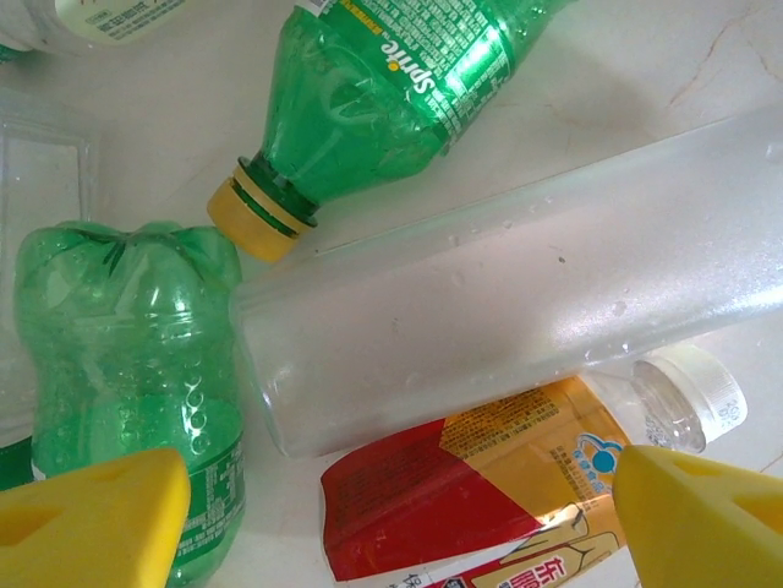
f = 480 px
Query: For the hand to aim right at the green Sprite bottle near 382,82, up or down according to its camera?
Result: up
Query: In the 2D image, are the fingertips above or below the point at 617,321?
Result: below
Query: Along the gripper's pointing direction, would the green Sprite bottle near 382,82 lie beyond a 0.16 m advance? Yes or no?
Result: no
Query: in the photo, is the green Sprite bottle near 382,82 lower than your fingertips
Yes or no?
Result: no
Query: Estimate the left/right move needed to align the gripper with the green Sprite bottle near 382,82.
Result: left by 0.005 m
